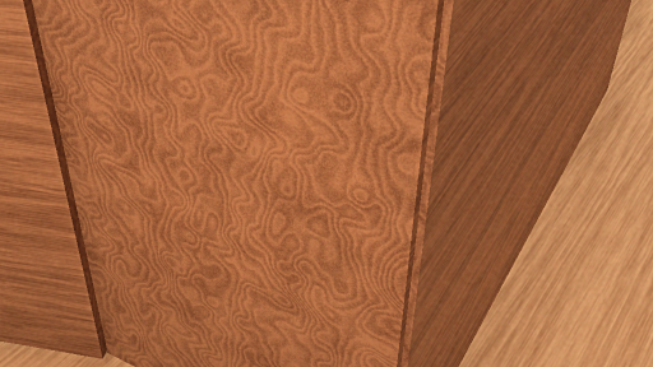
The spot at pixel (396, 310) has a depth from the camera of 0.400 metres.
Seen from the camera, the spot at pixel (526, 263) lies at a depth of 0.652 metres.
Measured from the camera, the spot at pixel (572, 145) is 0.735 metres away.
The spot at pixel (68, 184) lies at roughly 0.475 metres from the camera.
The vector from the spot at pixel (526, 263) to the spot at pixel (572, 145) has a length of 0.139 metres.
